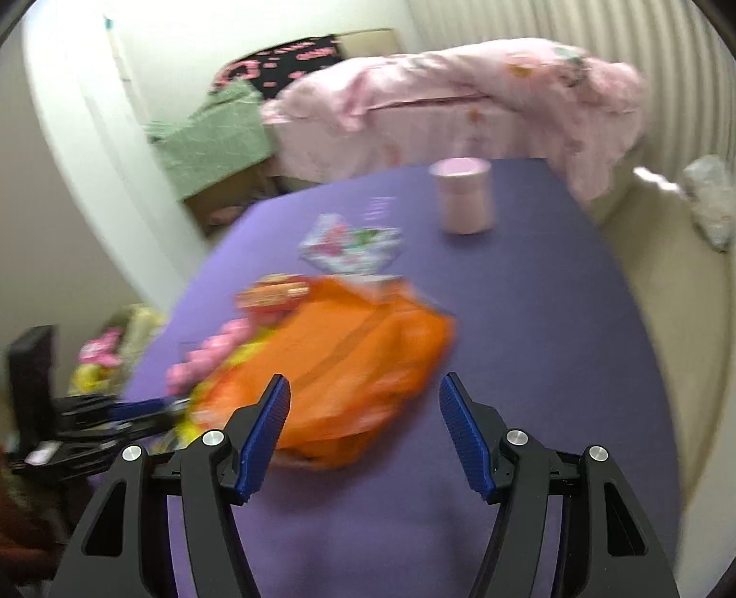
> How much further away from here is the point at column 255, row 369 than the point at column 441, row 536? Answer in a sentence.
The extra depth of the point at column 255, row 369 over the point at column 441, row 536 is 6.7 cm.
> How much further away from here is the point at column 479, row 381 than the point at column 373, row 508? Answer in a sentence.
The extra depth of the point at column 479, row 381 over the point at column 373, row 508 is 4.0 cm.
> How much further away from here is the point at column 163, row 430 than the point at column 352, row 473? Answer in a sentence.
The extra depth of the point at column 163, row 430 over the point at column 352, row 473 is 3.1 cm.
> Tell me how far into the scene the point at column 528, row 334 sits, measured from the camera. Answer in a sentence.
The point at column 528, row 334 sits 19.3 cm from the camera.
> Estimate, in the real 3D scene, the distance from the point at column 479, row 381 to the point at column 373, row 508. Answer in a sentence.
distance from the point at column 479, row 381 to the point at column 373, row 508 is roughly 10.5 cm
